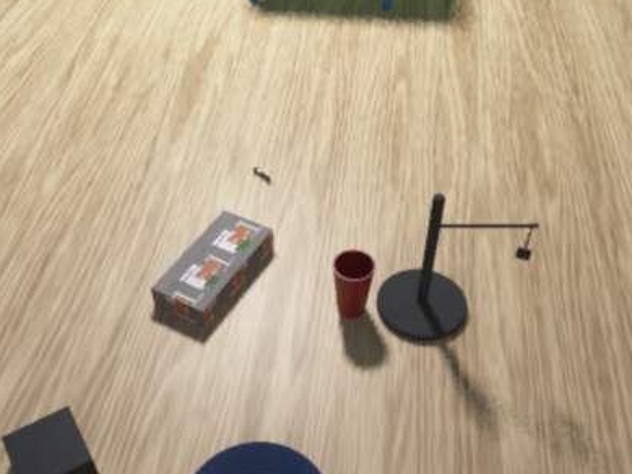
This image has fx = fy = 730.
Question: the camera and the cup at (353, 289) more than 2.3 m apart? Return a boolean.
Answer: false

Question: quick check: the spot at pixel (190, 213) or the spot at pixel (47, 422) closer to cam?
Answer: spot at pixel (47, 422)

Question: The spot at pixel (299, 155) vs the spot at pixel (402, 296): how much deeper into the scene is the first? In meters, please. Number only.
Answer: 0.30

Question: More than 0.6 m between the camera and the spot at pixel (449, 318)? Return a boolean.
Answer: true

Question: So how far away from us is the box at (213, 268) in this picture? In meters, please. Number only.
Answer: 1.28

Question: In this picture, how far from the camera is the spot at pixel (449, 302)? In meters, please. Number only.
Answer: 1.27

Question: Can you tell how far the spot at pixel (281, 353) is from the camera? In meters, please. Number only.
Answer: 1.21

